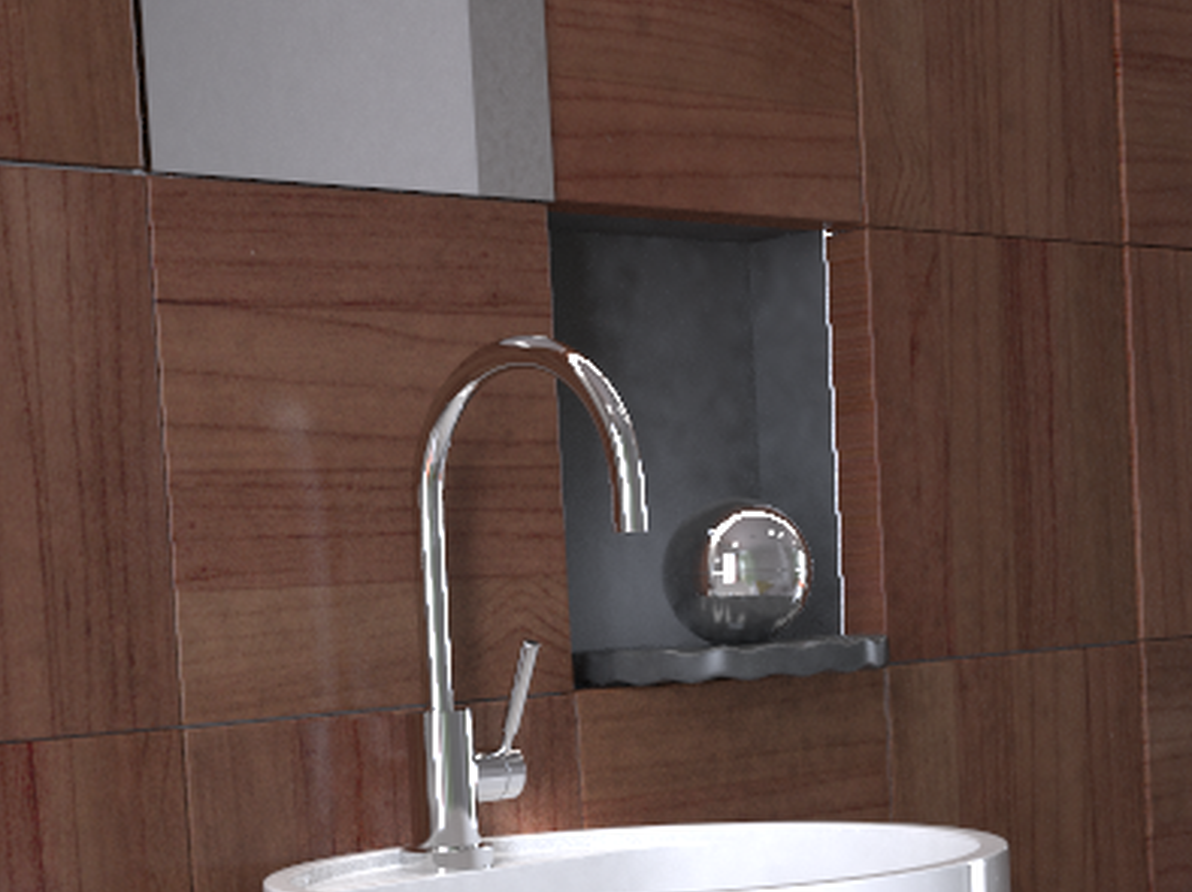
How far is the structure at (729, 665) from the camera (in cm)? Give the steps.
Edges: (575, 671), (887, 653)
Actual size ≈ 21.7 cm
Size in the image = √((887 - 575)² + (671 - 653)²) = 313 px
Focal length ≈ 2680 px
Depth = focal length × actual size / size in the image = 2680 × 21.7 / 313 = 185.8 cm
